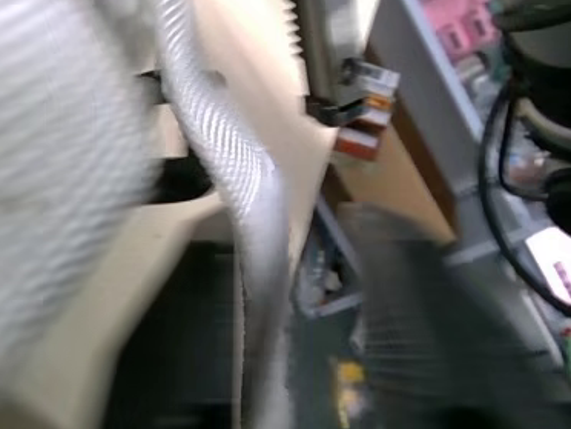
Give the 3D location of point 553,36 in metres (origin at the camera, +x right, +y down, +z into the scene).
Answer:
(0.089, -0.060, 0.204)

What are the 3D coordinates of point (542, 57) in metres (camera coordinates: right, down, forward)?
(0.091, -0.056, 0.219)

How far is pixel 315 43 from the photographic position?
0.123 meters

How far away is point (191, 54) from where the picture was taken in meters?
0.088

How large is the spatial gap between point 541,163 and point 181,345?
0.864 feet

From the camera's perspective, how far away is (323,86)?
12.7cm

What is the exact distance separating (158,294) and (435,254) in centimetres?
3.7

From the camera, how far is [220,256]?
7.8 centimetres

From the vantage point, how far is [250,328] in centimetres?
7.7

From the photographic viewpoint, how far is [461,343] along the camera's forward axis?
0.229 feet

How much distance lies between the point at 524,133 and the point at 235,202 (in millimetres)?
238

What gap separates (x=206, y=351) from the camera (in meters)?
0.067

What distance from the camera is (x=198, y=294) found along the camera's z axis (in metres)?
0.073

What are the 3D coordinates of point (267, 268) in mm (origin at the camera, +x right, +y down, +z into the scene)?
(-2, 7, 81)

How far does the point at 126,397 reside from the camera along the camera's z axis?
2.48 inches
